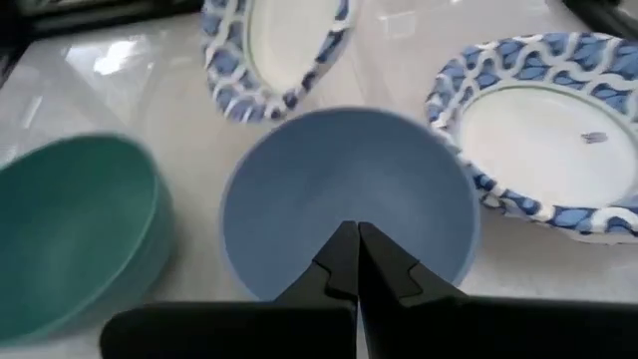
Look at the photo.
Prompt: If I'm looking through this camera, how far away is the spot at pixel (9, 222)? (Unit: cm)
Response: 24.1 cm

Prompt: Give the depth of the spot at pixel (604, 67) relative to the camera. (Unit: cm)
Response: 25.7 cm

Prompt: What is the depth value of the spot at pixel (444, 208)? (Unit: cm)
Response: 21.3 cm

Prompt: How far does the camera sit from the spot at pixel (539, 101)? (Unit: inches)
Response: 11.1 in

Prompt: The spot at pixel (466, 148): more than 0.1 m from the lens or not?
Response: Yes

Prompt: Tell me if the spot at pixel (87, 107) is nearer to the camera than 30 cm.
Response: No

